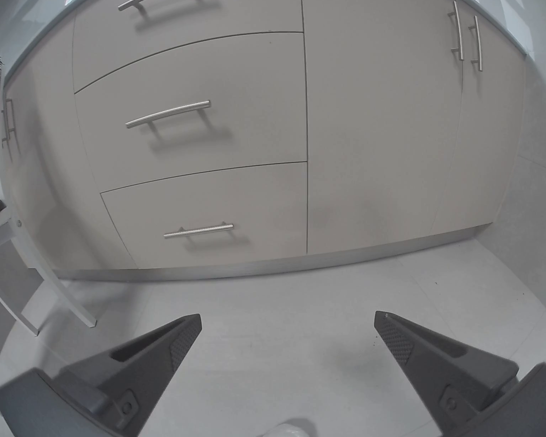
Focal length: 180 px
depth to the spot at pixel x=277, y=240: 0.408 m
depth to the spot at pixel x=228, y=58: 0.231 m
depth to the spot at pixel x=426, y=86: 0.240 m
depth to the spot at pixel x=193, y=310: 0.445 m
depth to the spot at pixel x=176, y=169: 0.317 m
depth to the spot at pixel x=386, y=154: 0.316 m
